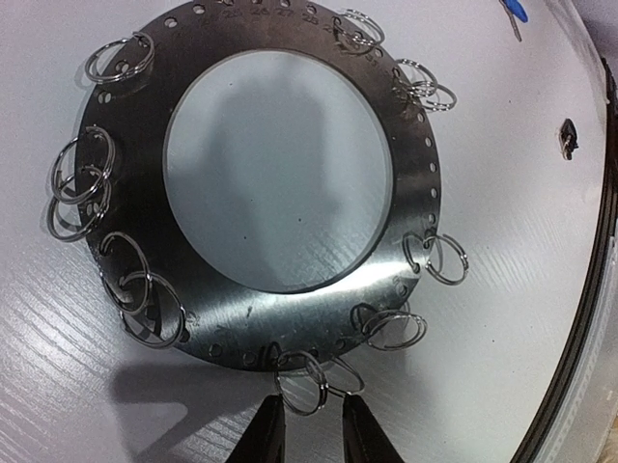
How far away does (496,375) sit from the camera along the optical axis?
160mm

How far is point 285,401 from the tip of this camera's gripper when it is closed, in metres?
0.014

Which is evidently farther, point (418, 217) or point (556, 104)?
point (556, 104)

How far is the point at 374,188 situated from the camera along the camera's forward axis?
121 mm

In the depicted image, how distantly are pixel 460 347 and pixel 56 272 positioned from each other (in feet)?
0.549

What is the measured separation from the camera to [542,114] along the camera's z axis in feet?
0.639

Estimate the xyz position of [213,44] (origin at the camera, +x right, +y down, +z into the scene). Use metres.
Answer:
(-0.029, -0.062, 0.095)

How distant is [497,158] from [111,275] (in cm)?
18.8

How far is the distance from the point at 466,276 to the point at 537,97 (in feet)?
0.546

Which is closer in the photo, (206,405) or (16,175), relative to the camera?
(16,175)

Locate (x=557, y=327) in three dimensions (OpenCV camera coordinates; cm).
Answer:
(20.3, 7.5, 20.1)

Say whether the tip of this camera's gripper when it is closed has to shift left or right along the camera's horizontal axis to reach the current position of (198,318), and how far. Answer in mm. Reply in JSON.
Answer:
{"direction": "left", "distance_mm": 33}

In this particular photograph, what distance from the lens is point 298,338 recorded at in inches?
4.16

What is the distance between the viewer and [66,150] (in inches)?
3.02

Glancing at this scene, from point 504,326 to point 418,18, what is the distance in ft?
0.574

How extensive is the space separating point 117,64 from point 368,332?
12.6 cm

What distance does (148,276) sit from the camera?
3.40 inches

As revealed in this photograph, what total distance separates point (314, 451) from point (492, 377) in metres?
0.117

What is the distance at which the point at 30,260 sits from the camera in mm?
72

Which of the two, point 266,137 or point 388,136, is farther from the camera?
point 388,136

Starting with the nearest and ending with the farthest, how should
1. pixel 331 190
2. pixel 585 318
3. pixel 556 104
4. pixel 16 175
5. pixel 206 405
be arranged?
pixel 16 175 < pixel 206 405 < pixel 331 190 < pixel 556 104 < pixel 585 318

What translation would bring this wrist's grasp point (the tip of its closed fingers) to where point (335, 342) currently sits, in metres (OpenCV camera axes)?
(0.010, -0.015, 0.019)

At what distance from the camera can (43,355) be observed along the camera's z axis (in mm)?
72

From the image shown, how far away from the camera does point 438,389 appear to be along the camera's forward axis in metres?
0.137

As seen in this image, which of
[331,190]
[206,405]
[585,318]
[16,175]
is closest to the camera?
[16,175]

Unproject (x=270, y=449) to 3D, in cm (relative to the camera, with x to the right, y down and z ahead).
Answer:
(-0.8, 5.4, 6.9)

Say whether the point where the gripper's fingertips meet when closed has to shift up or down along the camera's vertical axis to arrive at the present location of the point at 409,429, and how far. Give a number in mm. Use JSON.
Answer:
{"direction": "down", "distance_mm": 37}
